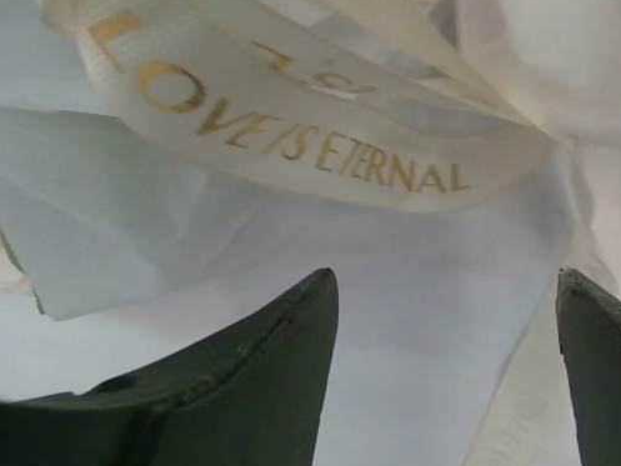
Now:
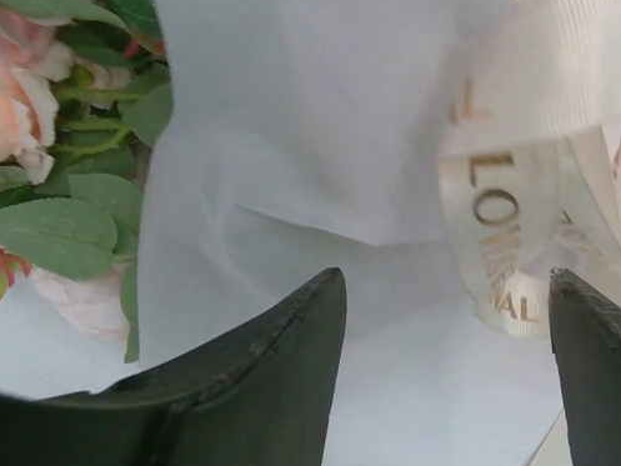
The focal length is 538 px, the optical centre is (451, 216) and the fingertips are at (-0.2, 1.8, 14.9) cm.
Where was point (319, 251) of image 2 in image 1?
[107, 142]
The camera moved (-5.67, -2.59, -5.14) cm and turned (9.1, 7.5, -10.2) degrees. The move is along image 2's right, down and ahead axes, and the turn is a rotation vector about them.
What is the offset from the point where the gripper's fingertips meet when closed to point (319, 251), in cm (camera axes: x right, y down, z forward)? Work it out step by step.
Match in image 1: (107, 142)
Lens distortion: small
With the camera's turn undone = (107, 142) rotated by (-9.1, -7.5, 10.2) degrees = (20, 154)
Parallax in x = 20 - 319 = -299 px
Pixels from centre = 20 - 451 = -431 px
Depth = (focal length * move right - pixels from centre * move ahead) / parallax = (538 * (-5.67) - (-431) * (-5.14)) / (-299) = (-3050.46 - 2215.34) / (-299) = -5265.8 / (-299) = 17.6 cm
Right of the camera = (x - centre x) * depth / focal length = (319 - 451) * 17.6 / 538 = -4.3 cm
Down from the camera = (y - centre y) * depth / focal length = (251 - 216) * 17.6 / 538 = 1.1 cm
From the fingertips = (right, down, depth) - fingertips = (-4.3, 1.1, 17.6) - (-0.2, 1.8, 14.9) = (-4.1, -0.7, 2.7) cm
Between the fingers? no
